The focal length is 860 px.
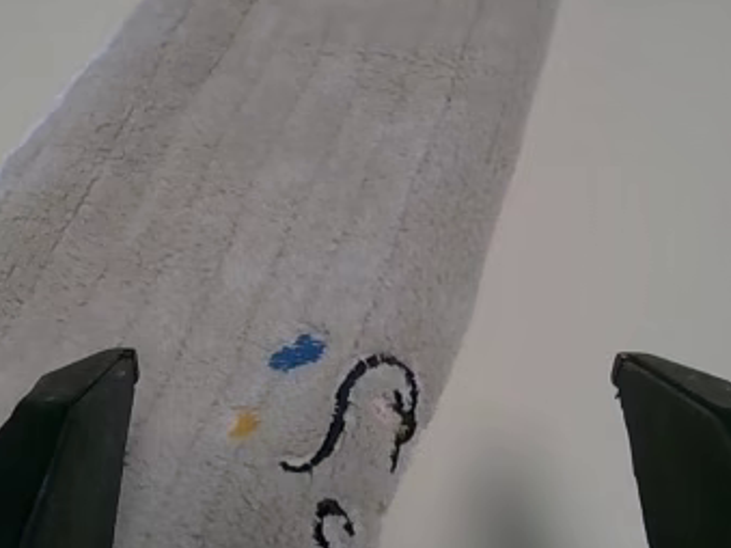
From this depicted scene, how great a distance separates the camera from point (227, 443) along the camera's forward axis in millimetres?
156

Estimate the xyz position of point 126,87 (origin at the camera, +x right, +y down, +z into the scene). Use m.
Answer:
(-0.060, -0.047, 0.209)

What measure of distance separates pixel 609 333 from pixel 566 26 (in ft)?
0.317

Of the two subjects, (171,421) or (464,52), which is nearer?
(171,421)

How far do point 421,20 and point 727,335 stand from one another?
4.40 inches

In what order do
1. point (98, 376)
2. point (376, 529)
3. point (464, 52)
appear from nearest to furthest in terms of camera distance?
point (98, 376) < point (376, 529) < point (464, 52)

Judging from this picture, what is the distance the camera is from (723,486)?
0.093m

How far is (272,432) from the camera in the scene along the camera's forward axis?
0.157 meters

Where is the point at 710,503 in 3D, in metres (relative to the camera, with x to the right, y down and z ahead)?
(0.037, 0.025, 0.095)

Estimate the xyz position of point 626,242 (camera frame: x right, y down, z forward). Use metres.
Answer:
(0.057, -0.007, 0.191)

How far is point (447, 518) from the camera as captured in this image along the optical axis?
0.152 meters

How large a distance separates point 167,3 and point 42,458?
6.78 inches

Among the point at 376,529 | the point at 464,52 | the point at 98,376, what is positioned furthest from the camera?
the point at 464,52

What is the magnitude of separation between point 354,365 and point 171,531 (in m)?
0.047

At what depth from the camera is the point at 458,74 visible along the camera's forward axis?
217 mm

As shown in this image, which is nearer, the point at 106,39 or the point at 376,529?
the point at 376,529

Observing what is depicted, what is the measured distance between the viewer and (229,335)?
0.170 m

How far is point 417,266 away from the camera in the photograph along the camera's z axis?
0.595 ft

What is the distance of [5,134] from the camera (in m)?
0.204

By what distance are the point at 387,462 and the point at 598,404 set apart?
0.141ft

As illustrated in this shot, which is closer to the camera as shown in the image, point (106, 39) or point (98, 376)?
point (98, 376)

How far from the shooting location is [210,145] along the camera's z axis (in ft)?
0.653
